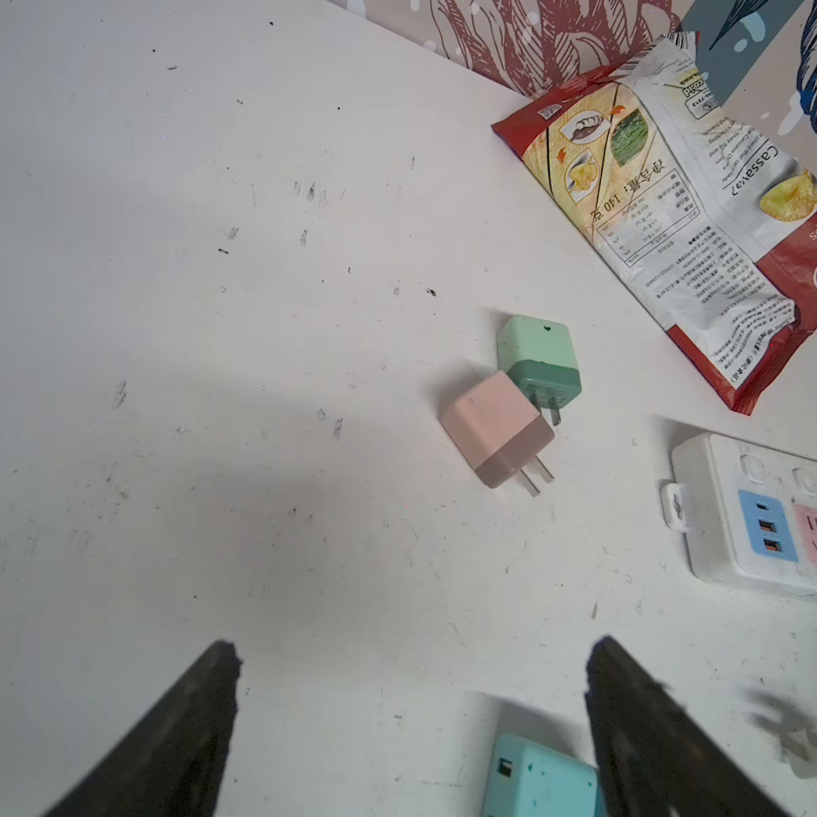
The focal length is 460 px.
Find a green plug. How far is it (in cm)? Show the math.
Pixel: (538, 359)
Edges: (507, 323), (578, 394)
Apparent size = √((578 − 507)² + (394 − 323)²) = 100 px
Actual size ≈ 5.6 cm
Depth = focal length × actual size / apparent size = 460 × 5.6 / 100 = 25.8 cm
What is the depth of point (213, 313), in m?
0.24
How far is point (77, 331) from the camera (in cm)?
21.3
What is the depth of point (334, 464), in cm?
22.6
